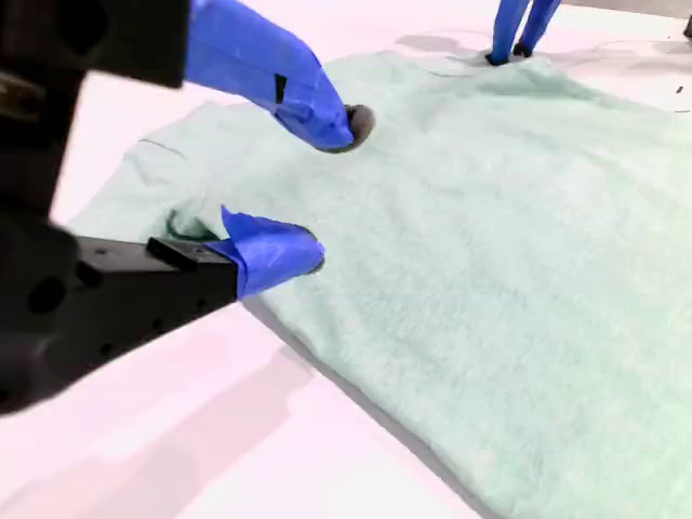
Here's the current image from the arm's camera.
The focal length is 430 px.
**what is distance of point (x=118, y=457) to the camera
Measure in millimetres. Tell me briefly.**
Point (x=118, y=457) lies at roughly 182 millimetres from the camera.

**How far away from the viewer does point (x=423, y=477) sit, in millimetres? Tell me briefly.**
Relative to the camera, point (x=423, y=477) sits at a depth of 172 millimetres.

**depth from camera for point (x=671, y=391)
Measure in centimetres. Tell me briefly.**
In camera coordinates, point (x=671, y=391) has a depth of 20.2 centimetres.

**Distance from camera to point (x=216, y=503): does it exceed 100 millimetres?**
Yep.

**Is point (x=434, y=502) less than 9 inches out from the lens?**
Yep.

